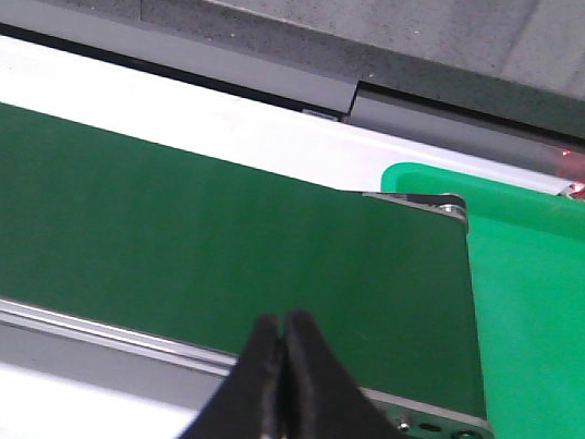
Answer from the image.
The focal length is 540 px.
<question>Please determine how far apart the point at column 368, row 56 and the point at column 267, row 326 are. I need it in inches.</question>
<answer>roughly 17.0in</answer>
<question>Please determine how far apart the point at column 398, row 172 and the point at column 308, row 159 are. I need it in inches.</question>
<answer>roughly 3.4in</answer>
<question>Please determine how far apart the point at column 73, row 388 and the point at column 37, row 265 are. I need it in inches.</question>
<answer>roughly 3.1in</answer>
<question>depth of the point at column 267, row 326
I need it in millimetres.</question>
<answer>roughly 104mm</answer>
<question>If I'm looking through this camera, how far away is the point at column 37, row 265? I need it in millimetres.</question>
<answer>roughly 288mm</answer>
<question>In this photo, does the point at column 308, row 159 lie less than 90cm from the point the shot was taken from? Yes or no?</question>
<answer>yes</answer>
